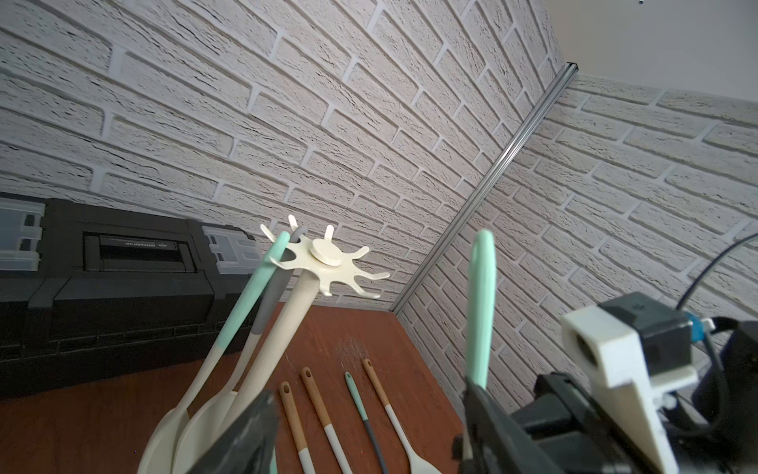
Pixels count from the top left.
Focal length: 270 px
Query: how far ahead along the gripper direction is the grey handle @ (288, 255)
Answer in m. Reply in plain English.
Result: The approach-axis offset between the TCP and the grey handle @ (288, 255) is 0.113 m.
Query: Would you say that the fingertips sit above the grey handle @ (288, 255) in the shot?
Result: No.
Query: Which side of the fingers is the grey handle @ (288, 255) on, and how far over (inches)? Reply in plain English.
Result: Measured left/right from the fingertips, the grey handle @ (288, 255) sits 2.5 in left.
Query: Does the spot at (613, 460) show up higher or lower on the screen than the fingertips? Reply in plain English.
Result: In the photo, the spot at (613, 460) appears lower than the fingertips.
